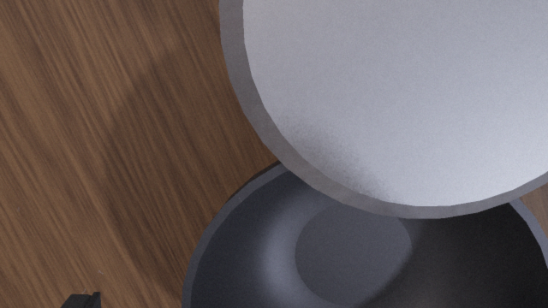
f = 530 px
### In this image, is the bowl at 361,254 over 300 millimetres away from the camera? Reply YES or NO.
NO

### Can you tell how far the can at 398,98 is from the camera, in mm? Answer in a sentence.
The can at 398,98 sits 79 millimetres from the camera.

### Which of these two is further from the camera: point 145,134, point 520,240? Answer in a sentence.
Of the pair point 145,134 and point 520,240, the one farther out is point 145,134.

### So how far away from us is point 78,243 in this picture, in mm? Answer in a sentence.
The camera is separated from point 78,243 by 226 millimetres.

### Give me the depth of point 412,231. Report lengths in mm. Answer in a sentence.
The distance from the camera to point 412,231 comes out to 214 millimetres.

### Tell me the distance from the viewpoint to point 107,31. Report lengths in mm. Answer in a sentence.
Point 107,31 appears at a camera distance of 199 millimetres.

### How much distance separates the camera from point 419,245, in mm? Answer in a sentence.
Point 419,245 lies at roughly 216 millimetres from the camera.

